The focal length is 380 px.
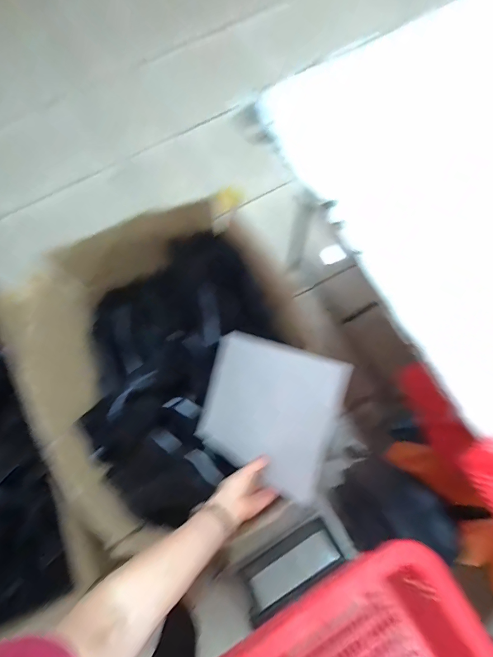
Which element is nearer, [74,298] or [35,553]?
[35,553]

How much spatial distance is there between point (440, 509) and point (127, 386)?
676mm

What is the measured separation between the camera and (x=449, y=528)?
0.702 metres

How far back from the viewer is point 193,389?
2.841ft

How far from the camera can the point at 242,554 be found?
108.1cm

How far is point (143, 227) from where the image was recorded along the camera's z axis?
2.635 feet

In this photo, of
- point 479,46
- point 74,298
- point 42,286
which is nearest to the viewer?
point 479,46

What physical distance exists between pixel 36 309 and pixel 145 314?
0.251m

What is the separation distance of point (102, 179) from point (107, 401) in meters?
1.095

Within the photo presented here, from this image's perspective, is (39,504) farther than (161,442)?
No

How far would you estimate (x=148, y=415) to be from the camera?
847 mm

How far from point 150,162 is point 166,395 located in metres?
1.132

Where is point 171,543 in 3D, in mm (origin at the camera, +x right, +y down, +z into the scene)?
(-90, 257, 456)

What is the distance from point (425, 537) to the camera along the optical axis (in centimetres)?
71.4

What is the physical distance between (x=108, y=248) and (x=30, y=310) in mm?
199

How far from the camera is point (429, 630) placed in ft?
1.540

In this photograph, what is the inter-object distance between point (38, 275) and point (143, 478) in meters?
0.460

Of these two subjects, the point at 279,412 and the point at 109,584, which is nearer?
the point at 109,584

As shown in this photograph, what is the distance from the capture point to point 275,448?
683mm

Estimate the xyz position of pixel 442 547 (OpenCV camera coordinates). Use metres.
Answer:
(0.360, 0.404, 0.703)

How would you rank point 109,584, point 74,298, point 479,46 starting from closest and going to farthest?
point 109,584 < point 479,46 < point 74,298

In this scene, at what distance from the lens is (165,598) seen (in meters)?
0.411

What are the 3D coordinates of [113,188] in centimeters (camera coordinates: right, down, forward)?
(-56.9, -59.8, 163.3)
